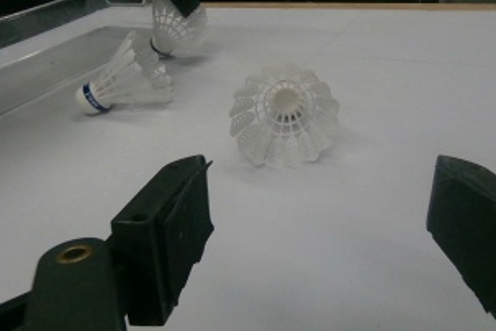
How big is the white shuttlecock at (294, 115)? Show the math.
Actual span: about 6.3 cm
Endpoints: (229, 115), (336, 115)
Apparent span = 336 - 229 = 107 px
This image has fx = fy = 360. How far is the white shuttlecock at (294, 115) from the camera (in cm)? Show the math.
Depth = focal length * actual span / apparent span = 360 * 6.3 / 107 = 21.2 cm
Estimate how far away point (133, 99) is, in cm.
30.2
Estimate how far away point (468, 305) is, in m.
0.138
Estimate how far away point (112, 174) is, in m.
0.237
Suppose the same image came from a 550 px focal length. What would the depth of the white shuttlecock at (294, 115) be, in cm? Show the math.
Depth = focal length * actual span / apparent span = 550 * 6.3 / 107 = 32.4 cm
